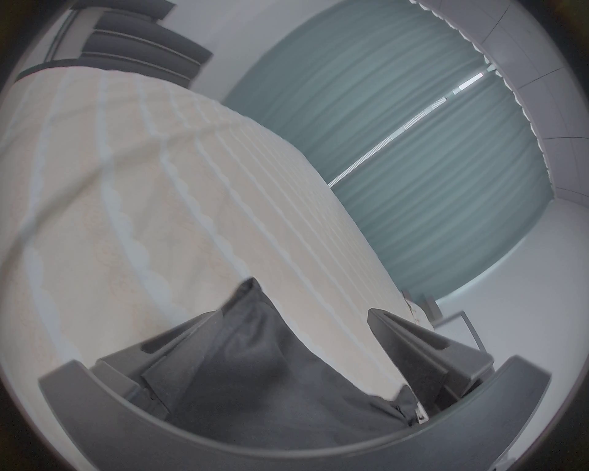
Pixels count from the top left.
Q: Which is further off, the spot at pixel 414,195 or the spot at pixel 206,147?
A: The spot at pixel 414,195 is more distant.
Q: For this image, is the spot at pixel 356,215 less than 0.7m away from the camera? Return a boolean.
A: false
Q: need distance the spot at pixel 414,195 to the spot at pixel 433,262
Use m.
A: Best guess: 0.72m.
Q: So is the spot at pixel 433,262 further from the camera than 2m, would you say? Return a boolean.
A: false
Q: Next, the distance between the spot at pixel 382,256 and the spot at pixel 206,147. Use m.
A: The distance is about 1.60m.
